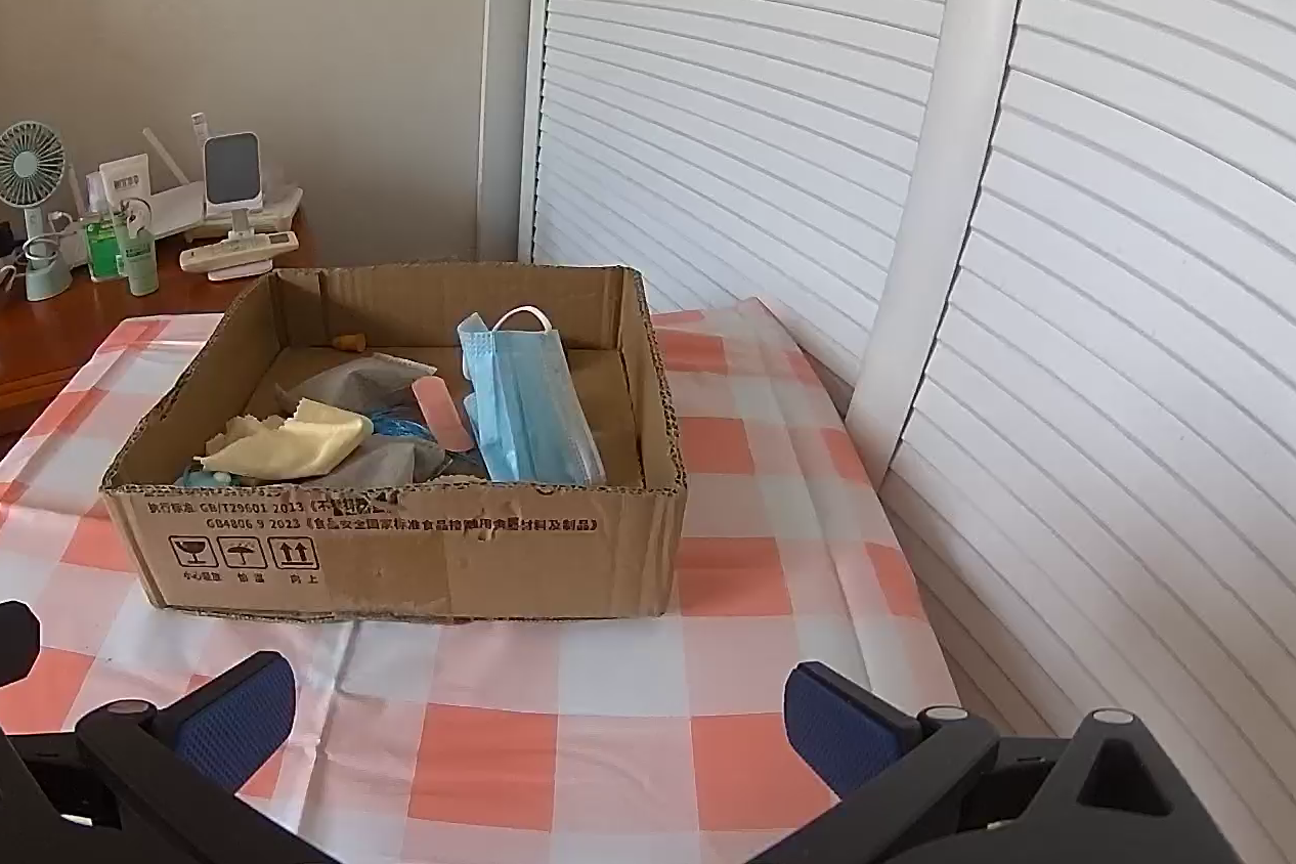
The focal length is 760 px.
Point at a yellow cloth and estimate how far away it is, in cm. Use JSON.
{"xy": [303, 446], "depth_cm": 35.8}
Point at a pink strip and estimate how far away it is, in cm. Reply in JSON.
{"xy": [433, 405], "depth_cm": 44.0}
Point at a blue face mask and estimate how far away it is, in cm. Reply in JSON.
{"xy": [523, 400], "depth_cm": 37.1}
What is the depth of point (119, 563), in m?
0.365
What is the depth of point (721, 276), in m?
0.692
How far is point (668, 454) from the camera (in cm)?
32.9
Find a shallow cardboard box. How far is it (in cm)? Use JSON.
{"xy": [405, 564], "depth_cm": 32.1}
